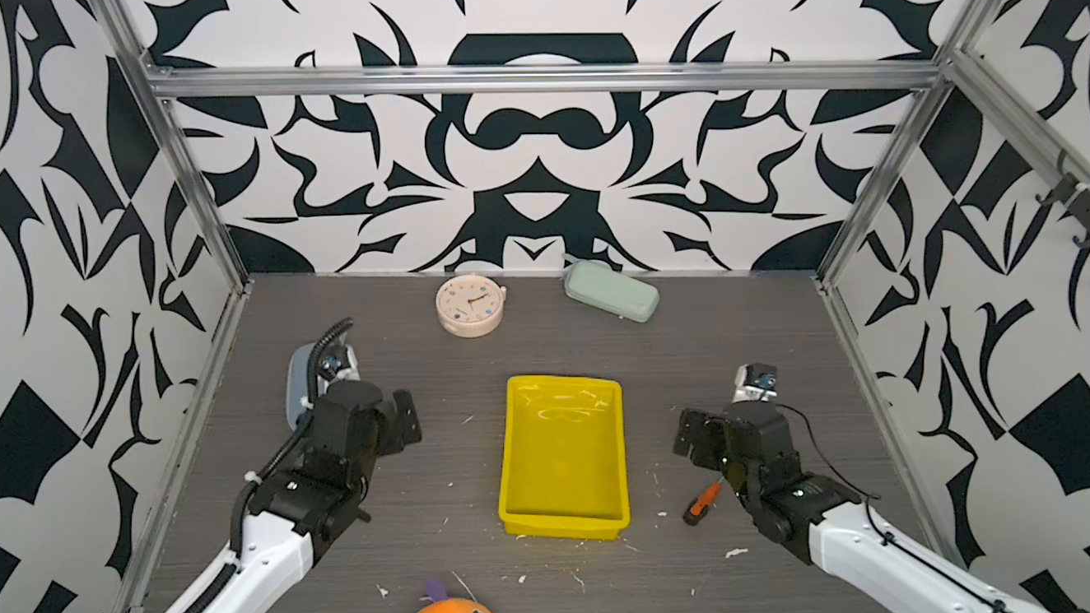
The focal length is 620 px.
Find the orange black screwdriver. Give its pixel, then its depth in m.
(691, 516), 0.900 m
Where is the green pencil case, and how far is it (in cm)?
(633, 298), 116.7 cm
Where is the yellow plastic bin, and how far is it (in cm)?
(565, 474), 97.4 cm
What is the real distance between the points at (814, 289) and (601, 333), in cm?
45.1
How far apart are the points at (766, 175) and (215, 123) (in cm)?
95.4
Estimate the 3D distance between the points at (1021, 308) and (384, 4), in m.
0.96
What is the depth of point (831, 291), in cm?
127.5
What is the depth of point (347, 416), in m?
0.59
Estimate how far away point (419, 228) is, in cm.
119.6
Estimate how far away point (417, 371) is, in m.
1.09
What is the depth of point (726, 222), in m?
1.19
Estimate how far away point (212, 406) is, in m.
1.07
